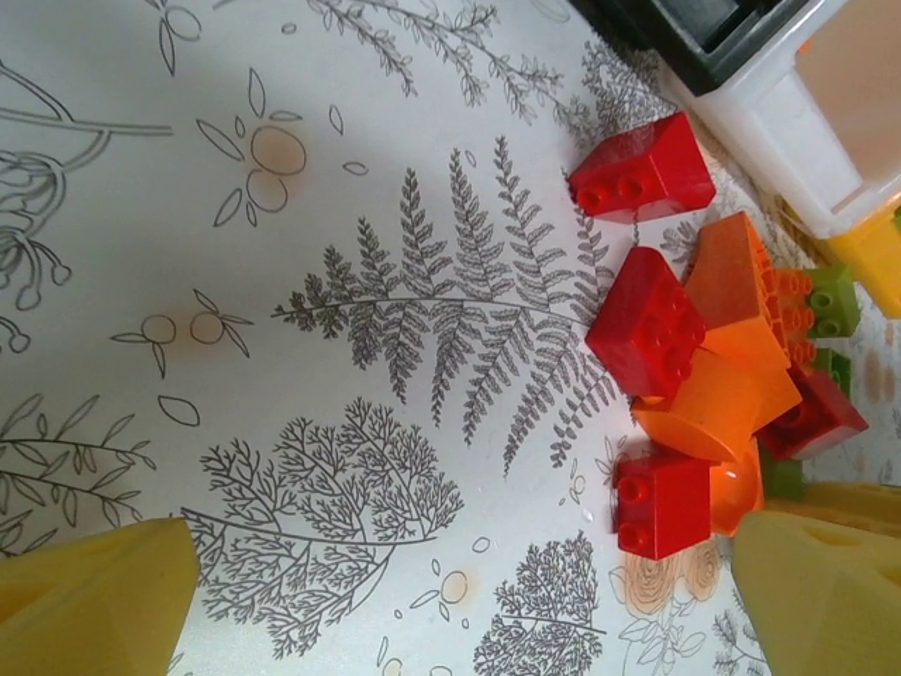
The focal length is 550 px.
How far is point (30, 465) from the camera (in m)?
0.10
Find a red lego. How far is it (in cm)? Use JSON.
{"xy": [645, 334], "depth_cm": 17.9}
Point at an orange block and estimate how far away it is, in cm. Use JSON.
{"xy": [708, 421], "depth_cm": 19.1}
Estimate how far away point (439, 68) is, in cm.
15.5
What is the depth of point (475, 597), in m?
0.16
